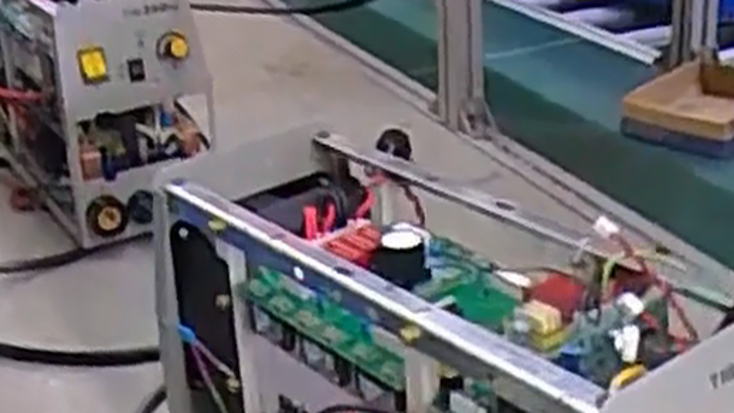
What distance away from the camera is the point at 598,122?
4.305ft

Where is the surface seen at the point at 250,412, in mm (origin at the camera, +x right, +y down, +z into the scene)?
(-68, 119, 660)

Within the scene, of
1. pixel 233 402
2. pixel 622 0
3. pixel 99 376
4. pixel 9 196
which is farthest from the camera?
pixel 622 0

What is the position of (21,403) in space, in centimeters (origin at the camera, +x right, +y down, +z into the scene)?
(-27.1, 15.5, 88.5)

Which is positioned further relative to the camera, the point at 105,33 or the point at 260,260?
the point at 105,33

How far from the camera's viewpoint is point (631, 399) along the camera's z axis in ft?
1.414

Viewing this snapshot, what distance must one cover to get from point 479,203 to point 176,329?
19.7cm

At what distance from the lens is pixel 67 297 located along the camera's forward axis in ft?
3.357

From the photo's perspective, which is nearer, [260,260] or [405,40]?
[260,260]

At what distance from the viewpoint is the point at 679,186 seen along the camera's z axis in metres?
1.307

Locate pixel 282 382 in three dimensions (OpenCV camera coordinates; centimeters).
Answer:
(-4.8, 9.9, 63.8)

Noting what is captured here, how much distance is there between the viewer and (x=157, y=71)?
1.088m

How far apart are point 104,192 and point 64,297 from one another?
4.77 inches

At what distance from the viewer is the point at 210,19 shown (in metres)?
1.950

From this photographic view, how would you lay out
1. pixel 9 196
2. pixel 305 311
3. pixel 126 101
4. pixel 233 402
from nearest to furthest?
1. pixel 305 311
2. pixel 233 402
3. pixel 126 101
4. pixel 9 196

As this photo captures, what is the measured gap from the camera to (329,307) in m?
0.576

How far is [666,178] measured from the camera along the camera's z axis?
1312 mm

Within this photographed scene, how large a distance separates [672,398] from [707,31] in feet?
4.765

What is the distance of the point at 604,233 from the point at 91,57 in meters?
0.647

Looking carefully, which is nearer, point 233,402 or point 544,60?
point 233,402

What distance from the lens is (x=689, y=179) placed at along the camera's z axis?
129.3 cm

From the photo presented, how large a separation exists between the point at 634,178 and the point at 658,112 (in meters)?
0.105

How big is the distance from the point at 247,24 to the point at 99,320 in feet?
3.465
